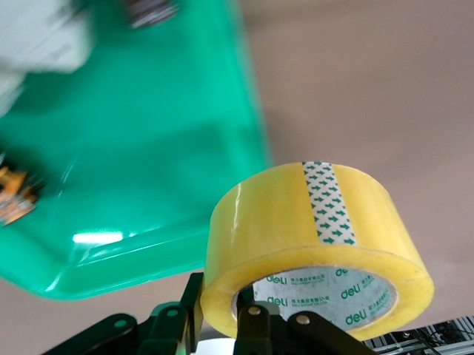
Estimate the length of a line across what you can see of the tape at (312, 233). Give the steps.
Real size ≈ 9.1 cm
Edge pixels: (208, 248), (417, 252)
Size in the image = √((417 − 208)² + (252 − 248)²) = 209 px
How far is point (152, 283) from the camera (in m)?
0.365
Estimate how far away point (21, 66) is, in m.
0.135
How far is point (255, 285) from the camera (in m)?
0.178
